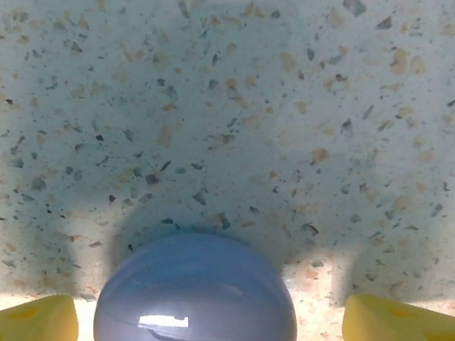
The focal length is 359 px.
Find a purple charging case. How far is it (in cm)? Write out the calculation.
Location: (195, 323)
Edge pixels: (94, 314), (294, 314)
Apparent size = 294 - 94 = 200 px
True size ≈ 4.6 cm
Distance from the camera = focal length * true size / apparent size = 359 * 4.6 / 200 = 8.3 cm
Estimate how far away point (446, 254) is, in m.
0.092
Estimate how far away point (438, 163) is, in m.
0.084
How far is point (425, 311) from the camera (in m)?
0.078
